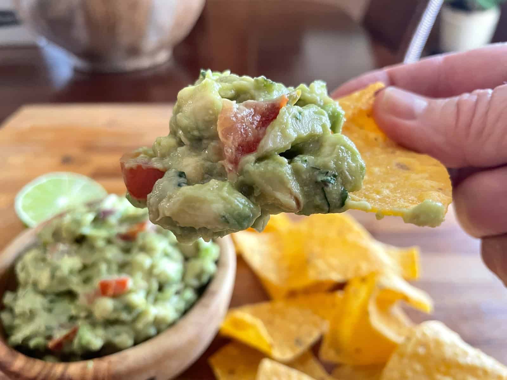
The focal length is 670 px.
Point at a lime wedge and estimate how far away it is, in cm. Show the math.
Position in the image: (54, 195)
Edge pixels: (14, 207), (98, 183)
Size in pixels = √((98 - 14)² + (207 - 183)²) = 87 px
Actual size ≈ 4.8 cm
Depth = focal length × actual size / size in pixels = 670 × 4.8 / 87 = 37.0 cm
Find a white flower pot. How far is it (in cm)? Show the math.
Position in the image: (467, 28)
Edge pixels: (440, 35), (499, 17)
Size in pixels = √((499 - 440)² + (35 - 17)²) = 62 px
Actual size ≈ 6.6 cm
Depth = focal length × actual size / size in pixels = 670 × 6.6 / 62 = 71.3 cm
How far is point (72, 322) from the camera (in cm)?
28.0
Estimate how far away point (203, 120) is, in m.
0.239
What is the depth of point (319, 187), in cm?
23.7
